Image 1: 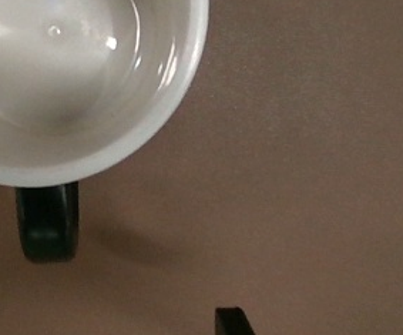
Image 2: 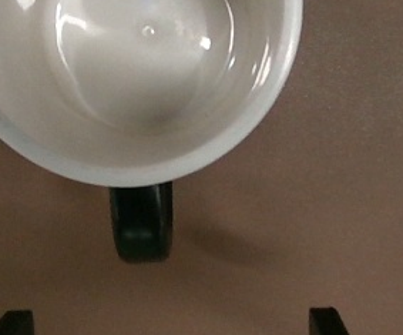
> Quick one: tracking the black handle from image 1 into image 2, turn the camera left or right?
right
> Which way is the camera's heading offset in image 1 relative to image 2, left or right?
right
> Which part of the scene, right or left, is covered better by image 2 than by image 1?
left
